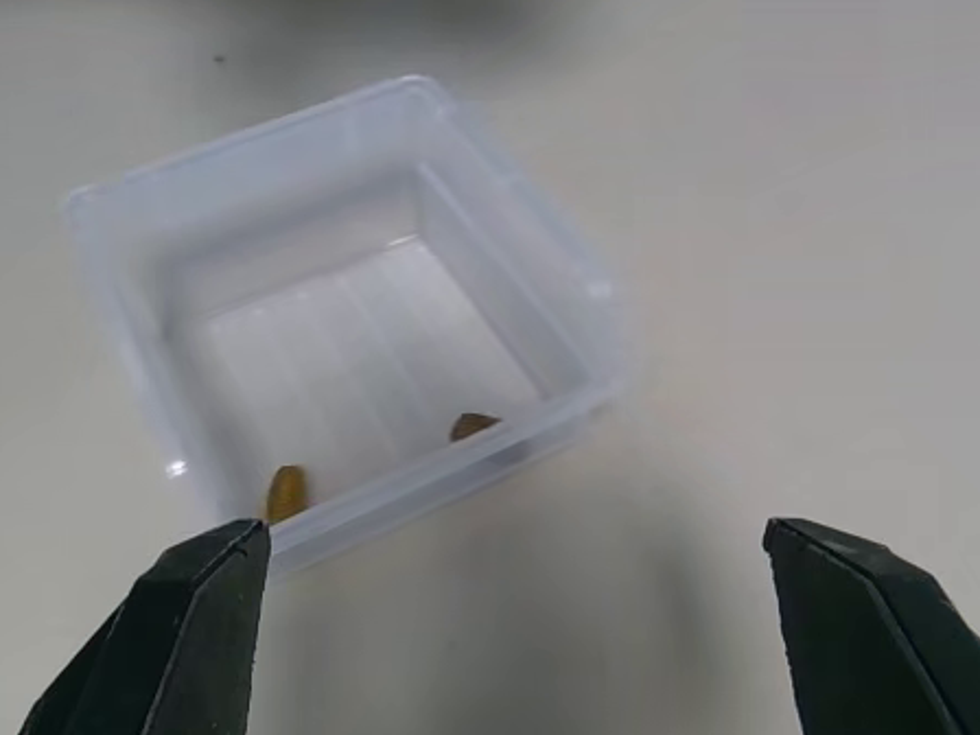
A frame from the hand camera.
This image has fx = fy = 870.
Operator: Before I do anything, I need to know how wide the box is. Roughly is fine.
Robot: 12 centimetres
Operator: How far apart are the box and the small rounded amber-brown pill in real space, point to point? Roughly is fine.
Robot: 5 centimetres
